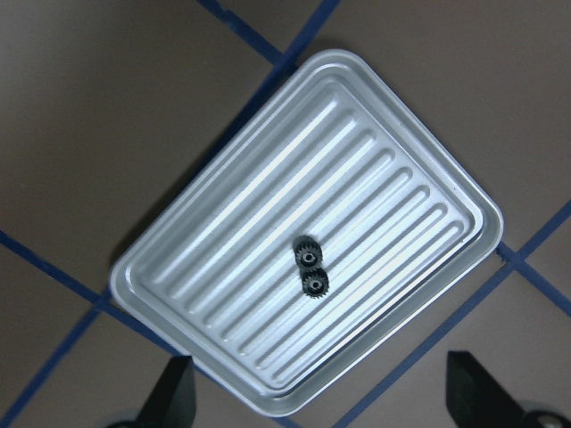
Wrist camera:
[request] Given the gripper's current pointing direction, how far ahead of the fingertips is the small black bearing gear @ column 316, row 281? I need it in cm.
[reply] 16.5 centimeters
